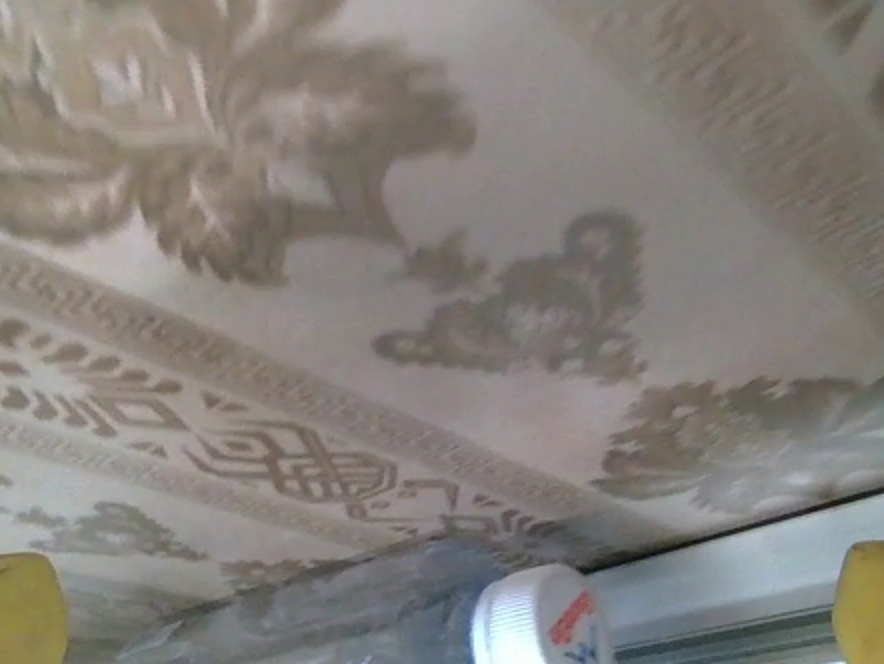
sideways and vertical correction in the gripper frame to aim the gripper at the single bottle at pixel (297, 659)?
Left 4.0 centimeters, down 11.4 centimeters.
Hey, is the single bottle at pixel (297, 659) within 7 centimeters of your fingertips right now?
Nope.
